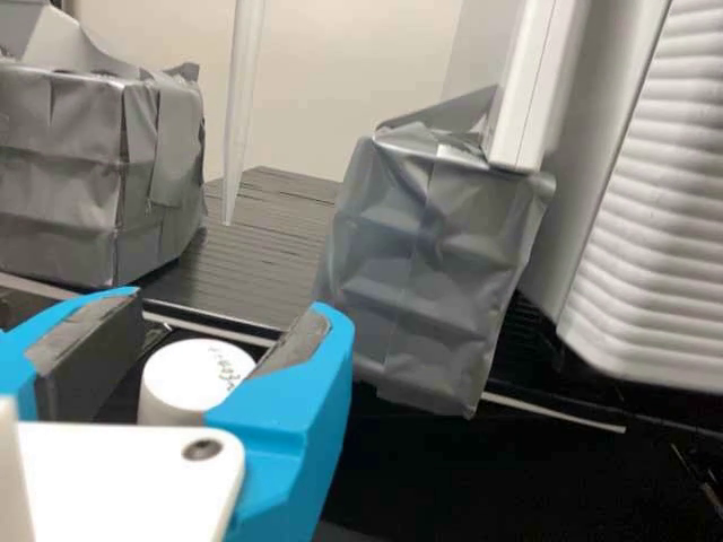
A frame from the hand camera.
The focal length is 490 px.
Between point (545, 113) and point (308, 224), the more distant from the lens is point (308, 224).
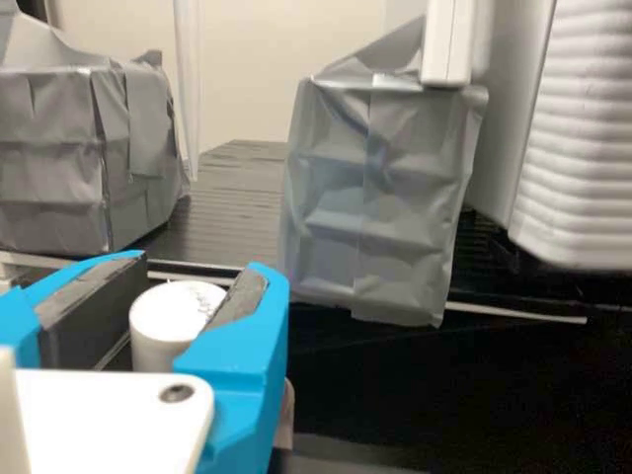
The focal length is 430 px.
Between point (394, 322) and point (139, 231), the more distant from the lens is point (139, 231).
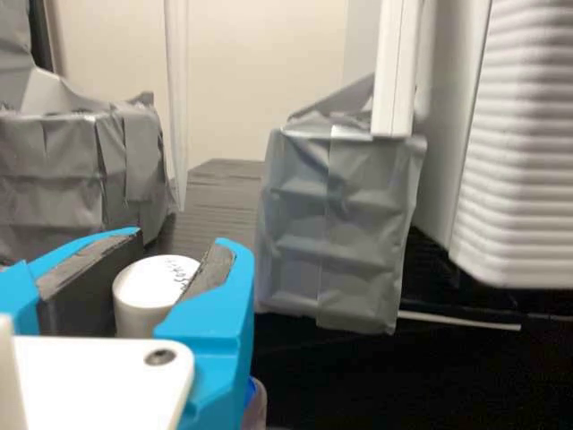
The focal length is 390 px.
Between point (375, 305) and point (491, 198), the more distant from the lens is point (375, 305).
